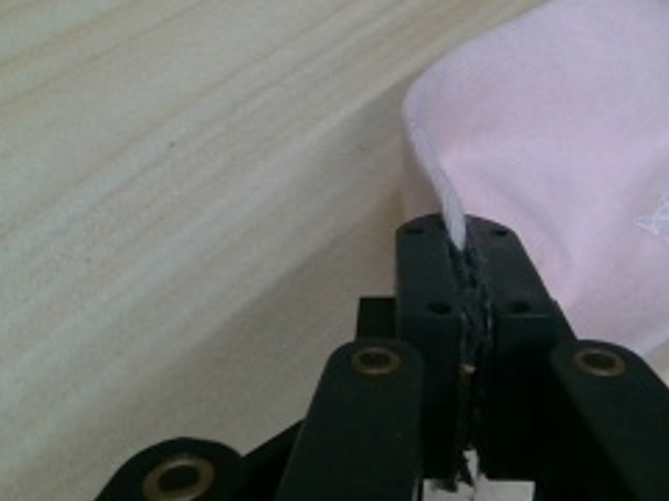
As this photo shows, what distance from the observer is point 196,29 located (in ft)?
0.45

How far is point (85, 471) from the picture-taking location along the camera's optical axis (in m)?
0.11

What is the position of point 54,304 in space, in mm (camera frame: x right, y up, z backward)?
(-51, -10, -115)

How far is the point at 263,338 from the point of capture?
118 mm

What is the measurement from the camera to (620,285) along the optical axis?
0.12m

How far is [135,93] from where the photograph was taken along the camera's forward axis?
0.429 feet

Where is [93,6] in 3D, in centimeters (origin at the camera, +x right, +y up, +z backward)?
(-5.2, 5.3, -13.6)

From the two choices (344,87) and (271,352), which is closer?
(271,352)

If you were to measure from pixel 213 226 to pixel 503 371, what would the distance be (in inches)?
2.79

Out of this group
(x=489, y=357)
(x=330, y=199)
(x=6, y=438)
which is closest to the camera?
(x=489, y=357)

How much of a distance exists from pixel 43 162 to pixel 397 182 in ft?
0.23

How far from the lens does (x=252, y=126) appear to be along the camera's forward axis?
13.2 cm

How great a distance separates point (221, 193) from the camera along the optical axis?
12.6 cm

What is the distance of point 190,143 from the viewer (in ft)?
0.42

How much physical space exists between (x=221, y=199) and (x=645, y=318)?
90mm

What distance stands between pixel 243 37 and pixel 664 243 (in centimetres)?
10.3

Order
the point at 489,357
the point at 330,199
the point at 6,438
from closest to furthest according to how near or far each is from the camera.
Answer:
the point at 489,357, the point at 6,438, the point at 330,199

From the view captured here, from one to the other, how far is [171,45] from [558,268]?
0.10 meters

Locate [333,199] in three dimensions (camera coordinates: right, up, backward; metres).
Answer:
(0.000, 0.011, -0.129)

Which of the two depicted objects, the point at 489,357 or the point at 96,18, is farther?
the point at 96,18

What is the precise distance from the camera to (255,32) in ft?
0.46

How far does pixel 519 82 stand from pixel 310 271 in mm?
61

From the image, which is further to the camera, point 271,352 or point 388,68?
point 388,68
